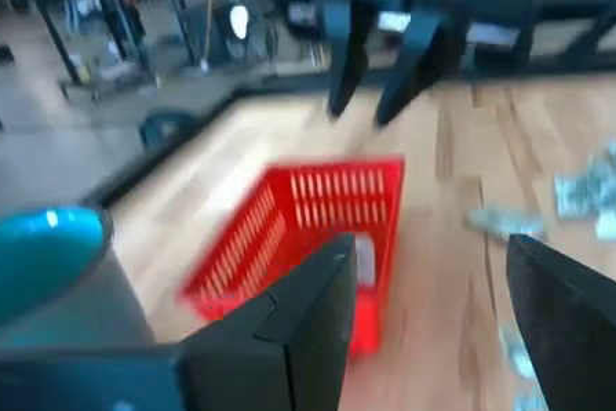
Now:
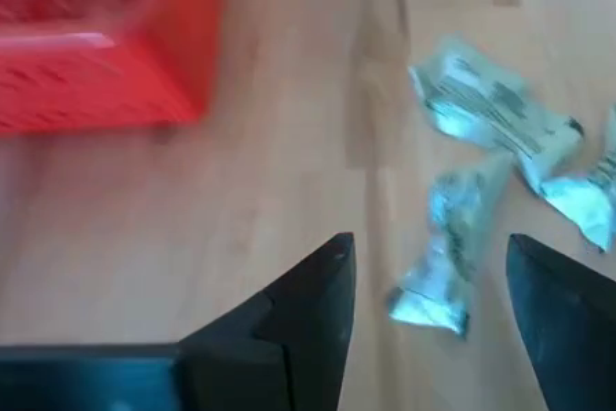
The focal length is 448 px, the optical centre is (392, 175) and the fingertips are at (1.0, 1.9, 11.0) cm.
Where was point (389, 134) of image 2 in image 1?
[487, 376]
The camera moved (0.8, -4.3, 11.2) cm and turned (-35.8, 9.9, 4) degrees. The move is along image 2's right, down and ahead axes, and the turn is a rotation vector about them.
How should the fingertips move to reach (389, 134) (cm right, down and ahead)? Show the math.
Match in image 1: (487, 376)
Lens distortion: small
Corrected for the turn = (487, 376) rotated by (35.8, -9.9, -4) degrees = (405, 77)
Disparity in y = 77 - 134 = -57 px
Pixels from centre = 77 - 175 = -98 px
Depth = (focal length * move down - pixels from centre * move ahead) / disparity = (448 * (-4.3) - (-98) * 11.2) / (-57) = (-1926.4 - (-1097.6)) / (-57) = -828.8 / (-57) = 14.5 cm
Right of the camera = (x - centre x) * depth / focal length = (389 - 392) * 14.5 / 448 = -0.1 cm
Down from the camera = (y - centre y) * depth / focal length = (134 - 175) * 14.5 / 448 = -1.3 cm
Offset = (right, down, depth) - fingertips = (-0.1, -1.3, 14.5) - (1.0, 1.9, 11.0) = (-1.1, -3.2, 3.5) cm
If I closed now, would that point be between the fingertips? no
